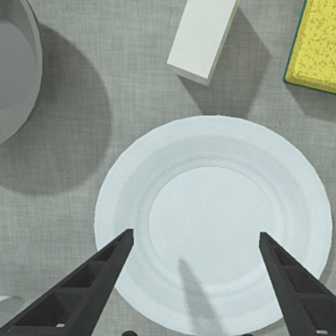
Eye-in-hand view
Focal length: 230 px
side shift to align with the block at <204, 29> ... right by 0.5 cm
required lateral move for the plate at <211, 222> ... right
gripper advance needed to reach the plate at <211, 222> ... 3.5 cm
